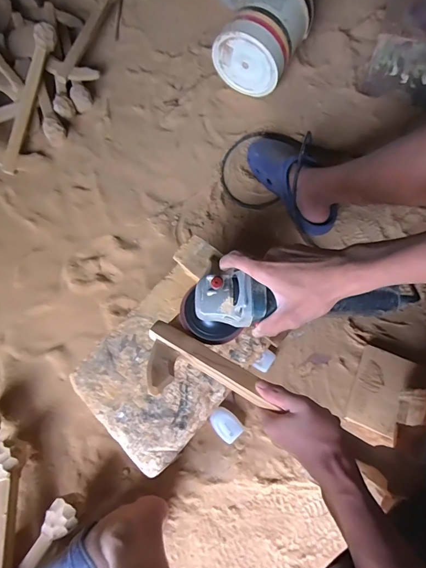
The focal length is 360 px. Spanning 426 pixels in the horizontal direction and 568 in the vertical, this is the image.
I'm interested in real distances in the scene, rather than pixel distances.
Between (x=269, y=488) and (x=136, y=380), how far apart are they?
0.315m

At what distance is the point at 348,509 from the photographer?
33.8 centimetres

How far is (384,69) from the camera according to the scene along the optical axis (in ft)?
2.723

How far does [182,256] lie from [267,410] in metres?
0.293

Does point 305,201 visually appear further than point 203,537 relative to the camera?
Yes

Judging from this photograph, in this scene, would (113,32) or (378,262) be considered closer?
(378,262)

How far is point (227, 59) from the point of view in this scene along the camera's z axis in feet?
2.853

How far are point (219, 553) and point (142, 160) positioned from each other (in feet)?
2.753

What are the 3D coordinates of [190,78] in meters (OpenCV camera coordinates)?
(-0.059, -0.545, 0.946)

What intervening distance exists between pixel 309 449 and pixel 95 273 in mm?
589

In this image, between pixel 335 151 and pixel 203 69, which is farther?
pixel 203 69

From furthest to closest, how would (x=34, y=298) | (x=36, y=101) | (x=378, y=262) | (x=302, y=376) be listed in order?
(x=36, y=101)
(x=34, y=298)
(x=302, y=376)
(x=378, y=262)

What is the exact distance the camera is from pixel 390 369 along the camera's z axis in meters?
0.669

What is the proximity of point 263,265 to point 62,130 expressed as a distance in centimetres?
74.5

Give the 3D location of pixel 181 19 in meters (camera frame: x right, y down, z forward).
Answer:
(-0.091, -0.757, 1.020)

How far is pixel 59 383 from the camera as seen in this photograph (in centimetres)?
73.1

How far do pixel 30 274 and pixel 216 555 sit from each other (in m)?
0.673

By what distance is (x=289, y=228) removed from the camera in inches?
31.28

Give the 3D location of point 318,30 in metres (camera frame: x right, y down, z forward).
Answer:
(0.296, -0.711, 0.989)

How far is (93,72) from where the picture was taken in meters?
0.945

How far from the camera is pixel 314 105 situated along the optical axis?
3.012 feet

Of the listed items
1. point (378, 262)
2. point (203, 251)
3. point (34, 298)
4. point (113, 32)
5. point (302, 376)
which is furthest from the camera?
point (113, 32)

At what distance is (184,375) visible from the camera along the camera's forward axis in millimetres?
559
